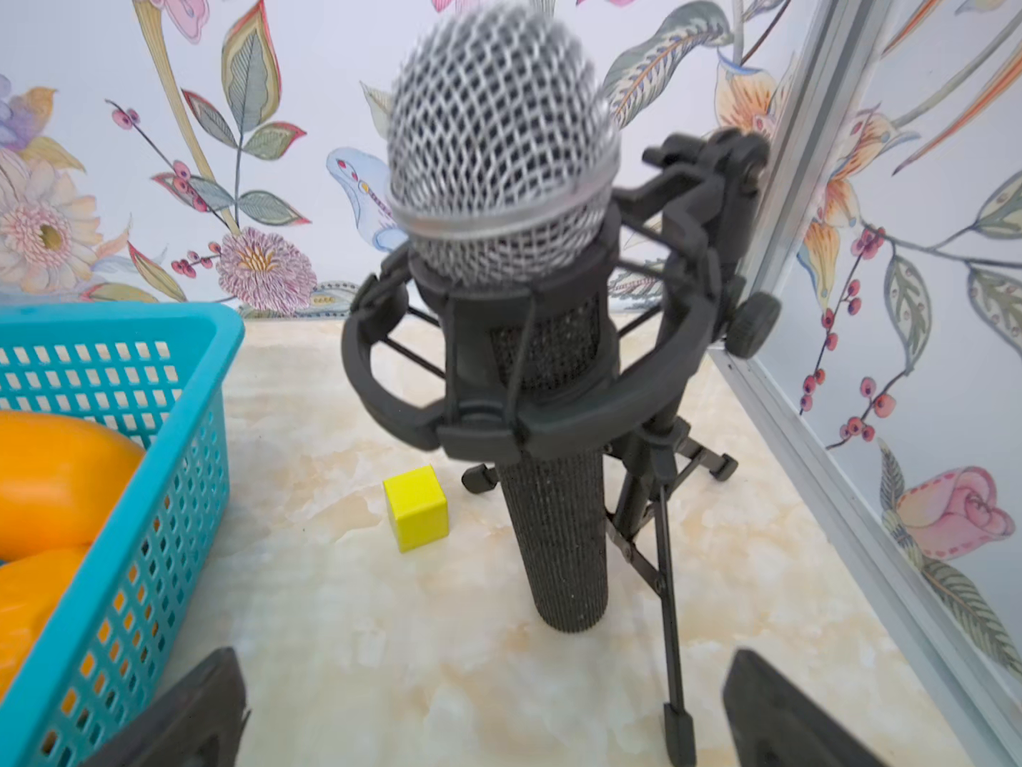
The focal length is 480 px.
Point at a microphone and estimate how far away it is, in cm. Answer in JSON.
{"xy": [499, 142], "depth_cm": 9.0}
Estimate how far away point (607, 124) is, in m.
0.096
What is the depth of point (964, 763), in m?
0.206
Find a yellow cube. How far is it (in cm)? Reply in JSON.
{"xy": [415, 509], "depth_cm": 25.8}
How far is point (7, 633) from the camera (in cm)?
17.7
